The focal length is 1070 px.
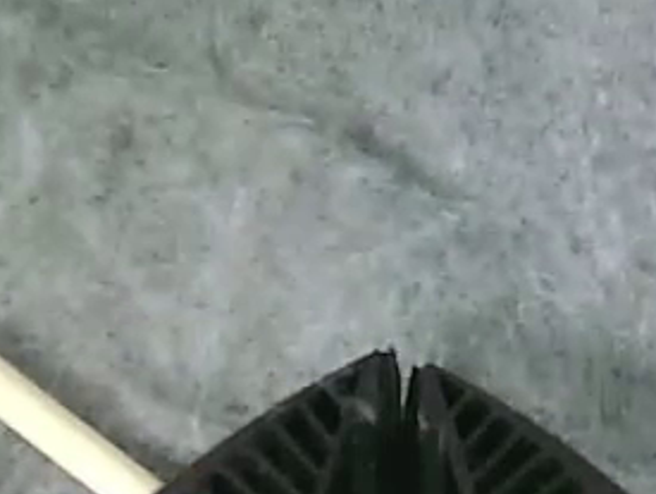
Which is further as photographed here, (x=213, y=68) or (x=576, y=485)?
(x=213, y=68)

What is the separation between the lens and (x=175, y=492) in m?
0.11

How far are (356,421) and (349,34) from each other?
0.06 m

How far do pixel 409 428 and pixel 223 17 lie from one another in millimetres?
64

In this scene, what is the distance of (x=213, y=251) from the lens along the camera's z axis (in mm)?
146

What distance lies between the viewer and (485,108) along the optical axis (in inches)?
5.66

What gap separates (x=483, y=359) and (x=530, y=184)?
0.02 metres

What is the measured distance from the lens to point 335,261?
143mm

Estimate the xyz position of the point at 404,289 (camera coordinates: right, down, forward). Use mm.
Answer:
(10, 6, 141)

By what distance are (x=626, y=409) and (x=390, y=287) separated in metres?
0.03

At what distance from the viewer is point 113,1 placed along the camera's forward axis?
153mm

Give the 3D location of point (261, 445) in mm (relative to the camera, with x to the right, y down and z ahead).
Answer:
(-7, 20, 113)

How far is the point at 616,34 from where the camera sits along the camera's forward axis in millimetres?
142

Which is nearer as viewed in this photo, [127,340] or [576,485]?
[576,485]

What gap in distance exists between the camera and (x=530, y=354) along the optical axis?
13.8 cm

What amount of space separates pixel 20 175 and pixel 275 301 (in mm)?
39

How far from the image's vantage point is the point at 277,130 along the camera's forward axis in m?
0.15

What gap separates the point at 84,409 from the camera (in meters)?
0.15

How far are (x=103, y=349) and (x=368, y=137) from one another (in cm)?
4.4

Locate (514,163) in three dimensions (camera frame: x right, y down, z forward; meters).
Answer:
(0.025, -0.011, 0.142)
